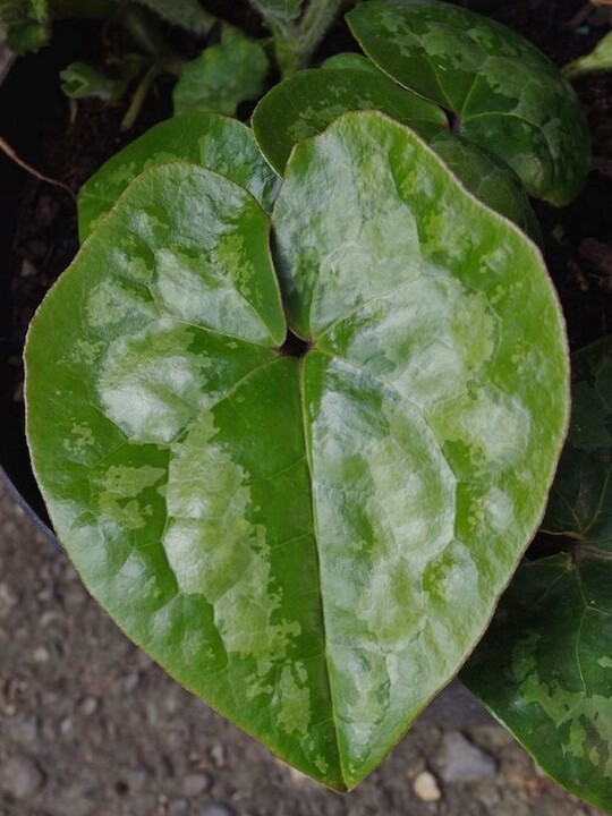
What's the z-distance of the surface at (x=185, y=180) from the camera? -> Maybe 26.3 cm.
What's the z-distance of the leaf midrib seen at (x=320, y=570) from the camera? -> Maybe 25.4 cm.
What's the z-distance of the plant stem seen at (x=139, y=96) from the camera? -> Maybe 34.5 cm.
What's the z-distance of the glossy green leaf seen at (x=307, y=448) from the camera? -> Maybe 25.8 cm.
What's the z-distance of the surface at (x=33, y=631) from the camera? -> Maybe 42.8 cm.
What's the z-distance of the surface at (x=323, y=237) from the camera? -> Maybe 25.9 cm.
